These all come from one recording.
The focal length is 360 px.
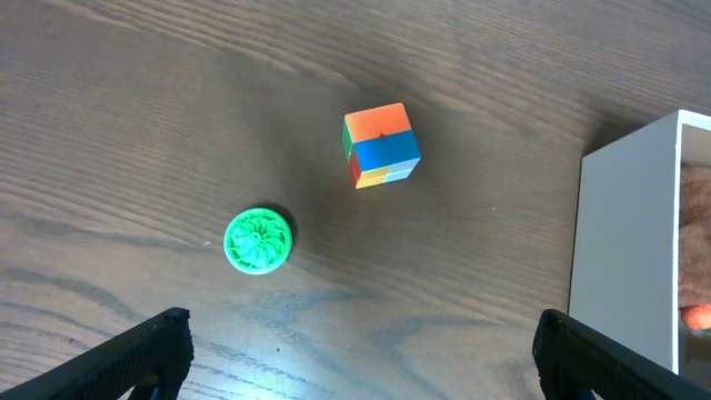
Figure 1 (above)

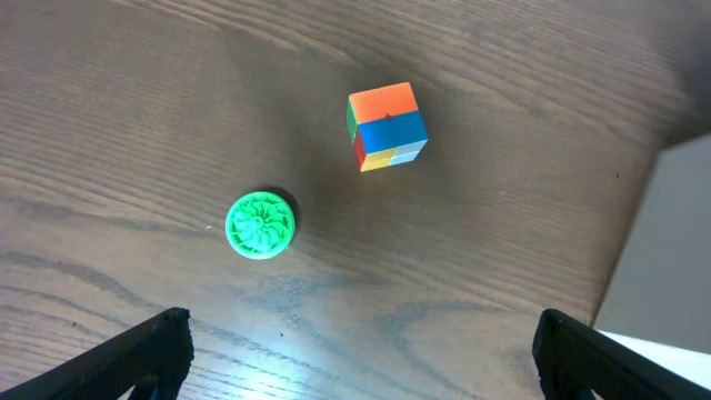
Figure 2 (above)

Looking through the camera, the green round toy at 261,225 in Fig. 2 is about 0.27 meters away.
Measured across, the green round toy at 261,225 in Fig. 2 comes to 0.05 meters.
